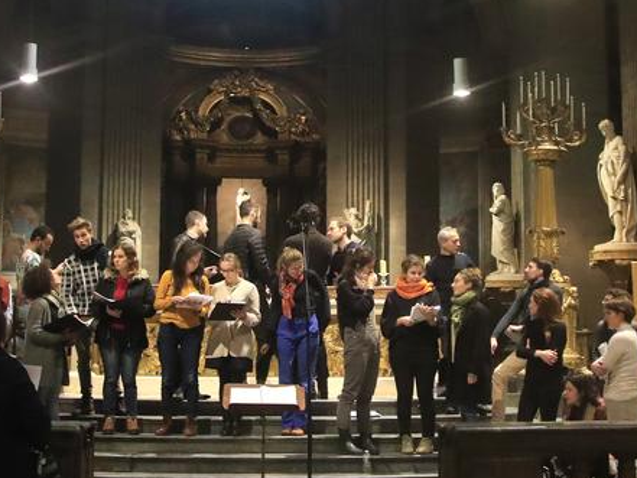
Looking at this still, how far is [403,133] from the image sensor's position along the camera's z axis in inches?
924

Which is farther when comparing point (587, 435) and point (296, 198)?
point (296, 198)

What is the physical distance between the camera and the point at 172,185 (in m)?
26.4

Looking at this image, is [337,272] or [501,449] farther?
[337,272]

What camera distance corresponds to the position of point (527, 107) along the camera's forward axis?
1592 cm

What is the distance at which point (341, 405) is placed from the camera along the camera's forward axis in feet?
31.4

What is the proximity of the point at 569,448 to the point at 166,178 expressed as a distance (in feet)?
69.7

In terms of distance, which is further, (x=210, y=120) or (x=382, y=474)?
(x=210, y=120)

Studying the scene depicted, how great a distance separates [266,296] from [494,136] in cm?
1670

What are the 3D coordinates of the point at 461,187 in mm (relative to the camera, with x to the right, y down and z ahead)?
(3064, -1139, 26919)

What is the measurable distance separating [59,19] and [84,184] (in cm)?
374

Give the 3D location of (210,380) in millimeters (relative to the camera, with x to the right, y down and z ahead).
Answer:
(-1410, 1831, 15914)

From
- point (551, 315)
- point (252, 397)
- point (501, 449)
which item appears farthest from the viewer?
point (551, 315)

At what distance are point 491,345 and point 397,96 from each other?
14.2 m

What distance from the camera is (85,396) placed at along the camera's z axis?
1007cm

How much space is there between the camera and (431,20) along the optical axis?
81.5 feet

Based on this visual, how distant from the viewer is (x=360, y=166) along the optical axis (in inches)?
922

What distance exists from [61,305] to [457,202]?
63.3 ft

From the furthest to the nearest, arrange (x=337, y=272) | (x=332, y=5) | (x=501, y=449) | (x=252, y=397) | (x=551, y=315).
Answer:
(x=332, y=5)
(x=337, y=272)
(x=551, y=315)
(x=252, y=397)
(x=501, y=449)

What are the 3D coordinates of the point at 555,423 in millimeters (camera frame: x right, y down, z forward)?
(1056, 827, 5705)

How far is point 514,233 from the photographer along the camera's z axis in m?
20.2

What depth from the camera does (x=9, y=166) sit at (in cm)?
2544

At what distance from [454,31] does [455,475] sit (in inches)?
864
